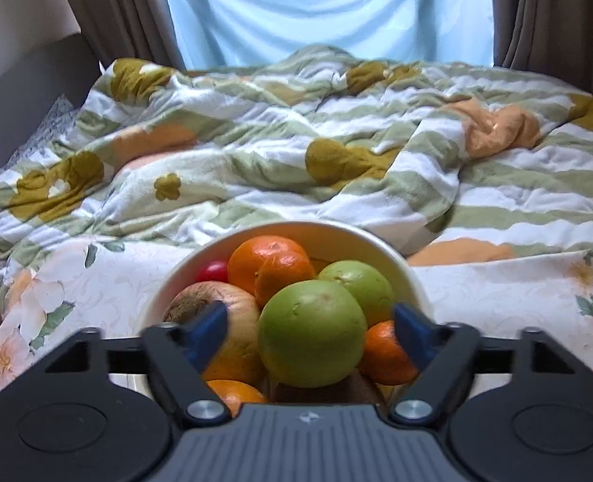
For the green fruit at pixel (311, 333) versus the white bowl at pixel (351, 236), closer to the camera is the green fruit.
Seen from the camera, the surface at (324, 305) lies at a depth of 14.9 centimeters.
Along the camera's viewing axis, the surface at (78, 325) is 27.7 centimeters out.
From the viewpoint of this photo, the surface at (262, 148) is 69.4 centimeters away.
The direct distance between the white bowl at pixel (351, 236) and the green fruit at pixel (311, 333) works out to 11.6 centimeters.
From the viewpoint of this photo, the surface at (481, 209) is 52.1 centimeters away.
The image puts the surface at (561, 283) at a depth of 21.5 centimeters.
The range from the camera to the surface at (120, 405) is 5.5 centimeters.
